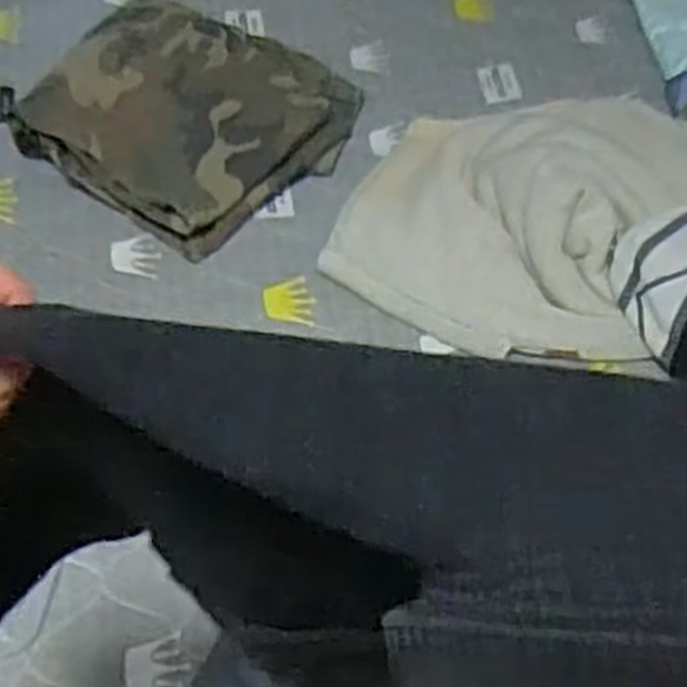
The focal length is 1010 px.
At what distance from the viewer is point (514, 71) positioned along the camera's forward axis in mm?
1326

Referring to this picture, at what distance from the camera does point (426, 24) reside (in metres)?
1.378

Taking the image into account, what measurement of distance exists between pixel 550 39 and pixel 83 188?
2.120ft

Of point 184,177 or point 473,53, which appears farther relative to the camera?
point 473,53

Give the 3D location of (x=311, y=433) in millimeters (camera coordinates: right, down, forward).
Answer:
(-8, 22, 252)

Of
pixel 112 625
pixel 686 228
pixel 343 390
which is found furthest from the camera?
pixel 686 228

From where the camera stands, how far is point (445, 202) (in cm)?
114.5

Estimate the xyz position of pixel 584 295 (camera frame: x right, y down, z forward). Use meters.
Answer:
(0.258, -0.052, 1.080)

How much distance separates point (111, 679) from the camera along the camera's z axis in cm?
87.0

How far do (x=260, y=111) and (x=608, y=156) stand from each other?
40.2 cm

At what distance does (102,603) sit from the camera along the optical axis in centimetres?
89.9

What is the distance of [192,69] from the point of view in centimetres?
119.9

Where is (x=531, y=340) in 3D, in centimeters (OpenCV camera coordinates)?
(20.1, -0.3, 107.8)

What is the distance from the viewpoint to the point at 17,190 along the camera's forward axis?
1.191 m

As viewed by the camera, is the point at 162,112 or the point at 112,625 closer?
the point at 112,625

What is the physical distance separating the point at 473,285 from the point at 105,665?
53.7 centimetres

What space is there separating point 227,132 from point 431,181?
0.240 metres

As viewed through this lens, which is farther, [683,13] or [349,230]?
[683,13]

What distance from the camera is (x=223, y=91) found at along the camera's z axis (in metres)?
1.197

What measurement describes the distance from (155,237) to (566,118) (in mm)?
488

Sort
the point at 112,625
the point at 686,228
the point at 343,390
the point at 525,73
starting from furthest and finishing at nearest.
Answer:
the point at 525,73
the point at 686,228
the point at 112,625
the point at 343,390

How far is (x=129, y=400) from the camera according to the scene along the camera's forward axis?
9.79 inches

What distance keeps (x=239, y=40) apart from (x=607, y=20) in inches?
19.56
